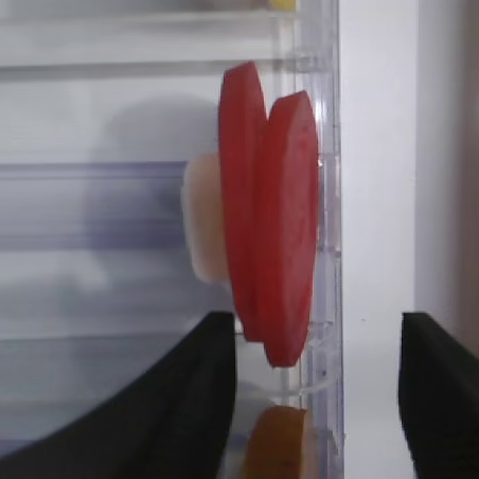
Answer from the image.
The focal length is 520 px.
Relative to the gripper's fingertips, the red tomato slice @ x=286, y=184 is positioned 0.01 metres to the left, 0.03 metres up and 0.02 metres forward.
